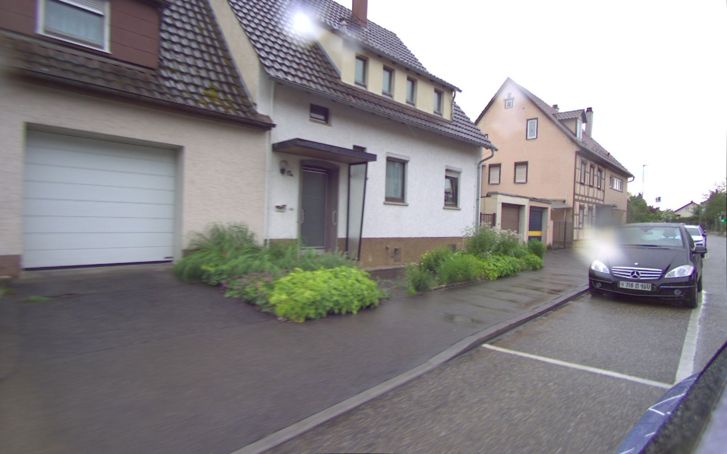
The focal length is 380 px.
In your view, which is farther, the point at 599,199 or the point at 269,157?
the point at 599,199

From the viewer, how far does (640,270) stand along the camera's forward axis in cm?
727

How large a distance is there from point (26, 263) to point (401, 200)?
339 inches

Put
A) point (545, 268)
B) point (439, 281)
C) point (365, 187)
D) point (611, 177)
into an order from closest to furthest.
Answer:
point (439, 281) → point (365, 187) → point (545, 268) → point (611, 177)

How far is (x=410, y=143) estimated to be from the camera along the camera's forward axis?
11518 millimetres

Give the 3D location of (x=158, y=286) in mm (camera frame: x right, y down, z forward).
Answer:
(-3063, 948, 5754)

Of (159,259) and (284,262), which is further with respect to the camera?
(159,259)

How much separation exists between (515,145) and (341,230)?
20892 mm

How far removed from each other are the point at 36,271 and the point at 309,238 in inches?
203

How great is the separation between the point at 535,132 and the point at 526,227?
9311mm

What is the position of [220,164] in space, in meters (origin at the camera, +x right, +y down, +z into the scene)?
(-2.77, -1.13, 7.55)

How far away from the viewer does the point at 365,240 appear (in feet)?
33.8

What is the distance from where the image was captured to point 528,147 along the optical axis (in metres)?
24.7

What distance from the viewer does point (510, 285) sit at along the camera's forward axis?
27.6 feet

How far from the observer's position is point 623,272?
7.50m

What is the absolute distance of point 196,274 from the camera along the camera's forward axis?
631cm

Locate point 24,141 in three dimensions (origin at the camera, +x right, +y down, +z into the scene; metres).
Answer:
(-5.22, -1.22, 5.87)

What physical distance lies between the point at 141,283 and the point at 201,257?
0.96 m

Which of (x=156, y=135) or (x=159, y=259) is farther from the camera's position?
(x=159, y=259)

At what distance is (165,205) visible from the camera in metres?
7.29

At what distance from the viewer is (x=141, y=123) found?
6550 millimetres

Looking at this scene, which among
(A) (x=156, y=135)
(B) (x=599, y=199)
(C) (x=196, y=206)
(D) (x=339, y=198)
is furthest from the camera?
(B) (x=599, y=199)

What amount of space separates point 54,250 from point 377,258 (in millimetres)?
7106
